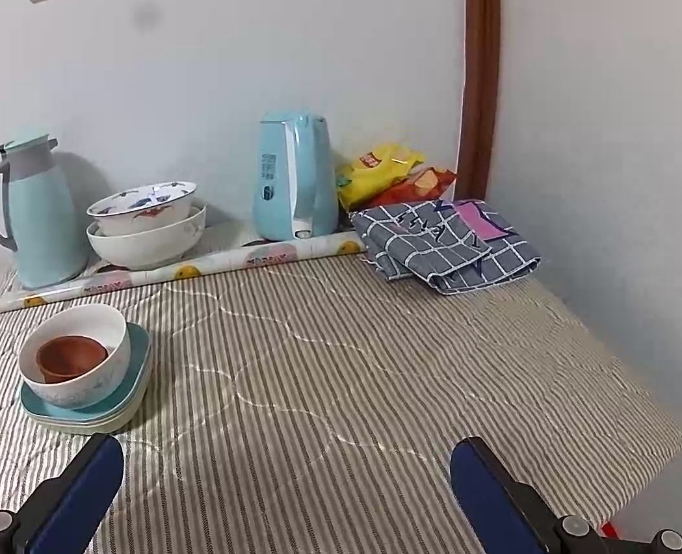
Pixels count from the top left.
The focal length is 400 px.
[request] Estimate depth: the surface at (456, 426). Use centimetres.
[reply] About 36 cm
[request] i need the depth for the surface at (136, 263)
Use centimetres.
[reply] About 52 cm
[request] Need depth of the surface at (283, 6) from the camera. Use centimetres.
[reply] About 58 cm
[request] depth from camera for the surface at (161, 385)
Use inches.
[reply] About 15 in
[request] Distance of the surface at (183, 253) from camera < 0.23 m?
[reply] No
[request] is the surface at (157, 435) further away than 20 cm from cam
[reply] Yes
